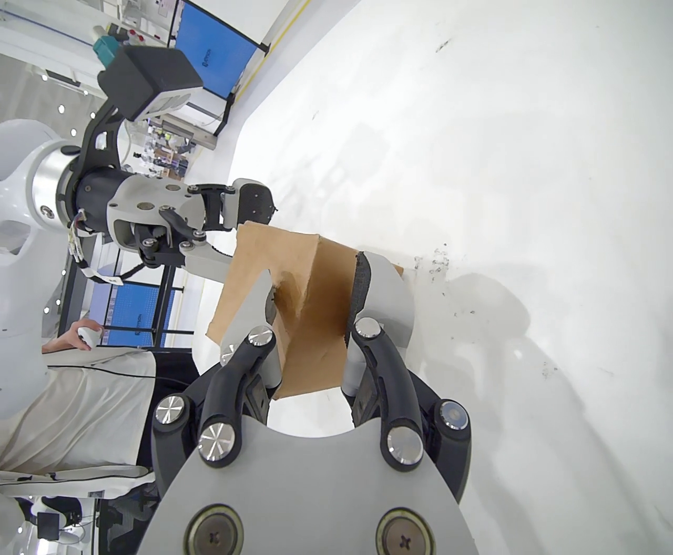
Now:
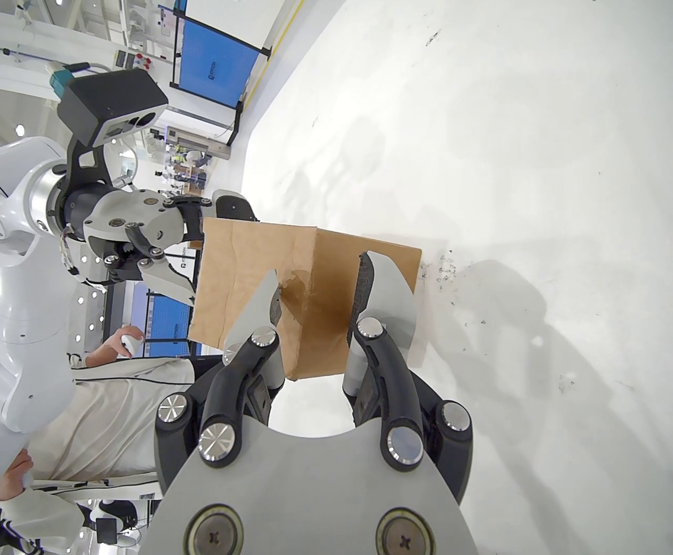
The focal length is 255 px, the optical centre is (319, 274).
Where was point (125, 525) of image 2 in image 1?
[68, 522]
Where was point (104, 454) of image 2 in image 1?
[54, 445]
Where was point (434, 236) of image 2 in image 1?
[425, 247]
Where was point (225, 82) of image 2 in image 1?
[219, 71]
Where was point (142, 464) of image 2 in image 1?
[93, 457]
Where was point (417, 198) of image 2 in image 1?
[412, 210]
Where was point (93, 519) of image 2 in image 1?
[34, 513]
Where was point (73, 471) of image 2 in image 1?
[18, 461]
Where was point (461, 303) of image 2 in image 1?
[446, 311]
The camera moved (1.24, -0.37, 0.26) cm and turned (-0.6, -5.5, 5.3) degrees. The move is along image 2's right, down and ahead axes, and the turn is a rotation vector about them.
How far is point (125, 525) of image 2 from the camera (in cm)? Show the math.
Same point in image 1: (68, 522)
Lens distortion: too large to triangulate
Depth by eye ≈ 173.0 cm
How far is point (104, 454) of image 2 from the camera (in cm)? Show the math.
Same point in image 1: (54, 445)
Lens distortion: too large to triangulate
Depth by eye ≈ 65.8 cm
